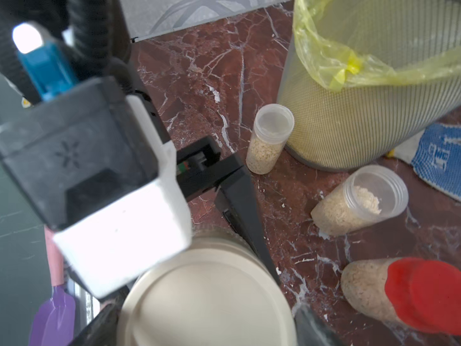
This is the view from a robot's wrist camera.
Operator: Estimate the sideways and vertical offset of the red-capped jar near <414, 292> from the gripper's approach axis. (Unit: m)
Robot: right: 0.213 m, then down: 0.094 m
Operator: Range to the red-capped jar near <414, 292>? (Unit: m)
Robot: 0.216 m
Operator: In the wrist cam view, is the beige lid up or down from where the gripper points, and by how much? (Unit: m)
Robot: down: 0.007 m
